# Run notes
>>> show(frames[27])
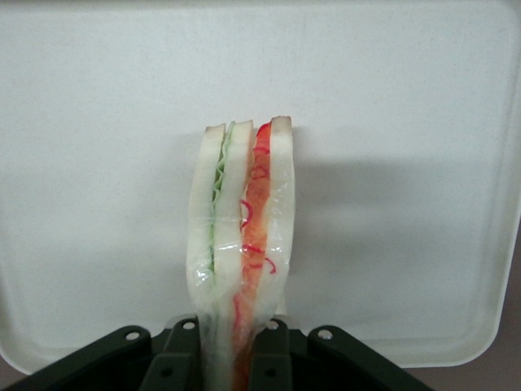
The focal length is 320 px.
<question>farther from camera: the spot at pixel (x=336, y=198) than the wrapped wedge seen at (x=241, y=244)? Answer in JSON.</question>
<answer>{"result": true}</answer>
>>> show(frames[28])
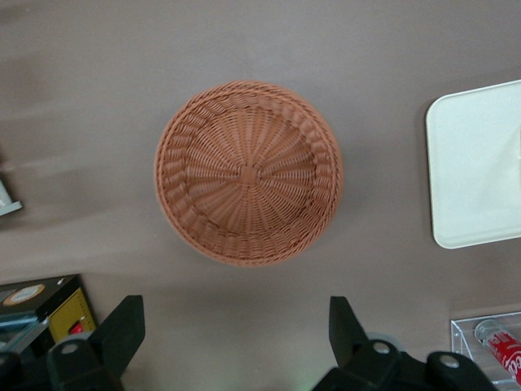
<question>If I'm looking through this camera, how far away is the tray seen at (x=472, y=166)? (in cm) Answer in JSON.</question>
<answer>{"result_cm": 52.6}</answer>
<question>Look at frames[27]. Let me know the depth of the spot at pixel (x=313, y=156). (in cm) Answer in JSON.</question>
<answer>{"result_cm": 21.3}</answer>
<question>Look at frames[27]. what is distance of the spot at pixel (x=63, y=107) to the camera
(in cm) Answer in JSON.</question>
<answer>{"result_cm": 20.4}</answer>
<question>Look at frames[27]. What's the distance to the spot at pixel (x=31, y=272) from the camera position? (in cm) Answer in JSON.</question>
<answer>{"result_cm": 23.4}</answer>
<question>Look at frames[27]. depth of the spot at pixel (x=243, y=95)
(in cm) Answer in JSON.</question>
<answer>{"result_cm": 20.3}</answer>
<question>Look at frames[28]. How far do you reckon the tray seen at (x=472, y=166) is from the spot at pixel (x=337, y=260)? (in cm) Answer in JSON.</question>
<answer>{"result_cm": 27.7}</answer>
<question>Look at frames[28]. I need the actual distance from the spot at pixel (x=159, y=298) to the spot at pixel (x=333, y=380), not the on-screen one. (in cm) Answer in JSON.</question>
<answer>{"result_cm": 59.9}</answer>
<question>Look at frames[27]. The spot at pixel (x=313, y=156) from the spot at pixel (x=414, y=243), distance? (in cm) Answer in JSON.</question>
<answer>{"result_cm": 10.0}</answer>
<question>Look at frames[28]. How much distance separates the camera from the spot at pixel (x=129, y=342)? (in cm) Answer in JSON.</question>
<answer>{"result_cm": 13.3}</answer>
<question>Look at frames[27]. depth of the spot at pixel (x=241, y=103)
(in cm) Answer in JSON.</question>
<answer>{"result_cm": 20.4}</answer>
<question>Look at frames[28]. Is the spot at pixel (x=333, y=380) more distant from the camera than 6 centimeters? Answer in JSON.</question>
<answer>{"result": true}</answer>
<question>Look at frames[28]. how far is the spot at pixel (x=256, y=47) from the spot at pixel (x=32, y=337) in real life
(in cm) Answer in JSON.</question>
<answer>{"result_cm": 56.6}</answer>
